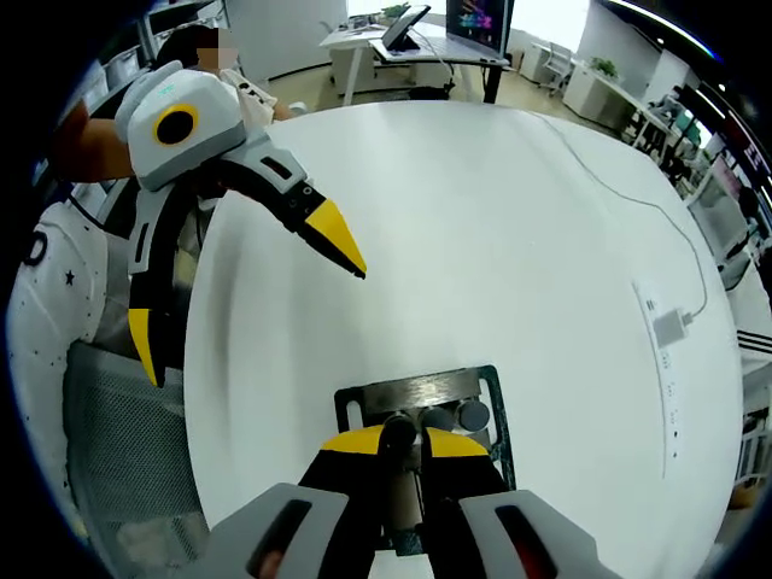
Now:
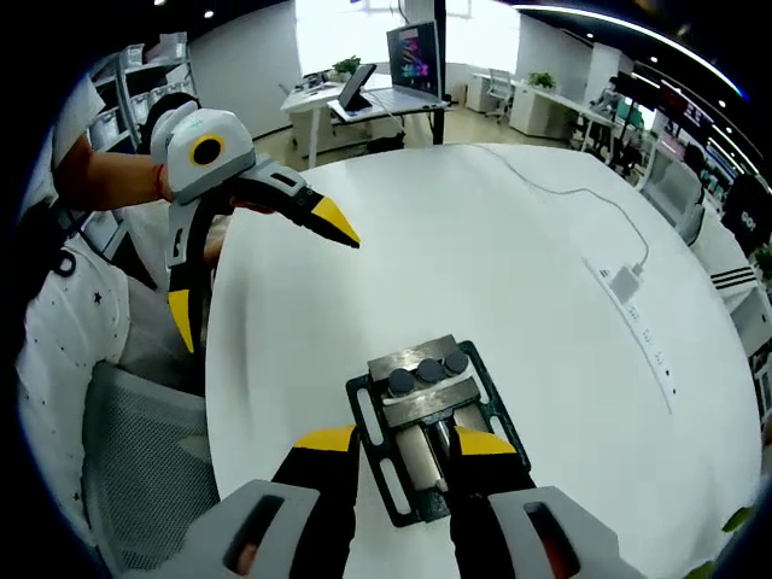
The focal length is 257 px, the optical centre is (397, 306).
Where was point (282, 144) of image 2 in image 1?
[319, 80]
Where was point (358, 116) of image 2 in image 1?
[403, 56]
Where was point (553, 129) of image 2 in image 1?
[606, 117]
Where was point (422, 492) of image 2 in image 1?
[401, 531]
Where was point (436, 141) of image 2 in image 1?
[487, 100]
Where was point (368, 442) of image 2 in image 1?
hidden
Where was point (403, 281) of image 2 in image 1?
[427, 271]
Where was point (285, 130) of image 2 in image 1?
[323, 67]
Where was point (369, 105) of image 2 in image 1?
[417, 48]
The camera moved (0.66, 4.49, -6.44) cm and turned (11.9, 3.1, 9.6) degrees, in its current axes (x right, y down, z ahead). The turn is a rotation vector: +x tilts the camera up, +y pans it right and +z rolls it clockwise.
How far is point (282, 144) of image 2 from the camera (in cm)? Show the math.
Same point in image 1: (319, 80)
Lens distortion: too large to triangulate
Depth ≈ 254.1 cm
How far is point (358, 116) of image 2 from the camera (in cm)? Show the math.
Same point in image 1: (403, 56)
Lens distortion: too large to triangulate
Depth ≈ 46.3 cm
